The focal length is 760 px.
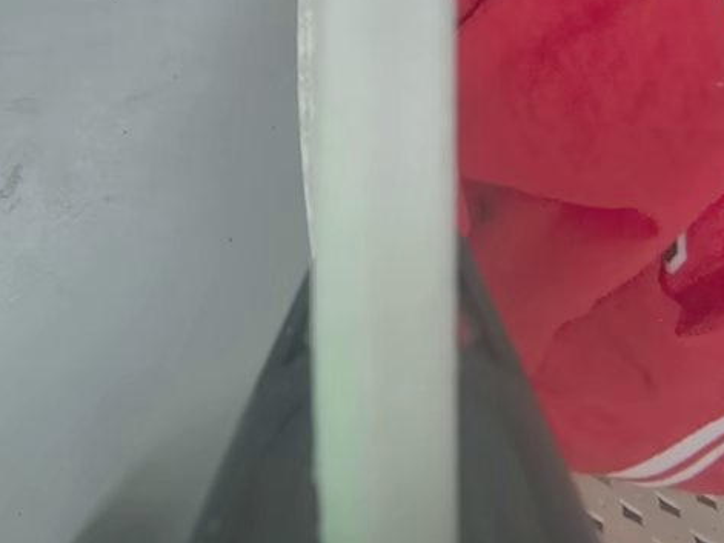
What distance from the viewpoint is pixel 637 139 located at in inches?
6.40

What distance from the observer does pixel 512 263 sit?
18.0 centimetres

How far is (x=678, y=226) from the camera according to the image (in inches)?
6.47

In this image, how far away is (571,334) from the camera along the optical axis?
19.0cm

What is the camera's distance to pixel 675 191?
16.2 cm

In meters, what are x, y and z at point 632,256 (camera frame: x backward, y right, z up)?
(-0.168, 0.062, 0.004)

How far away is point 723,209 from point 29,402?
0.382m

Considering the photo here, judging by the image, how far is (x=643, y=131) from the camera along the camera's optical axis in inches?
6.38

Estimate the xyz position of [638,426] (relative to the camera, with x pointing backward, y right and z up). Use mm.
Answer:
(-193, 71, -40)

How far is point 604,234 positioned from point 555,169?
1.9 centimetres

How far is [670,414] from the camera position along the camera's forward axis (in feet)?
0.624

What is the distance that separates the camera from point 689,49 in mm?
159

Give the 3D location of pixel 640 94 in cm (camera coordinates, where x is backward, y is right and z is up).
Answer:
(-16.1, 6.2, 3.9)

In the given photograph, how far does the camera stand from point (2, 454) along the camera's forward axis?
0.440 meters
